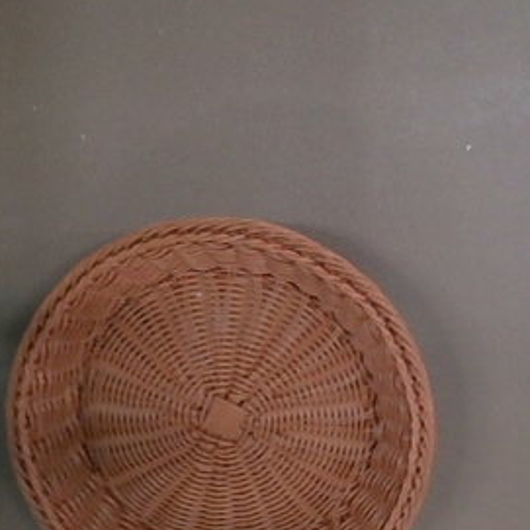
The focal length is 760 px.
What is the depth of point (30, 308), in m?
0.559
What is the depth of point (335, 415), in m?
0.554
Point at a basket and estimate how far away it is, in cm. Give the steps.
Location: (223, 403)
Endpoints: (10, 422), (433, 422)
Apparent size = 433 - 10 = 423 px
Physical size ≈ 28.9 cm
Distance = focal length · physical size / apparent size = 760 · 28.9 / 423 = 51.9 cm
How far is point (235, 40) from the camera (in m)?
0.511
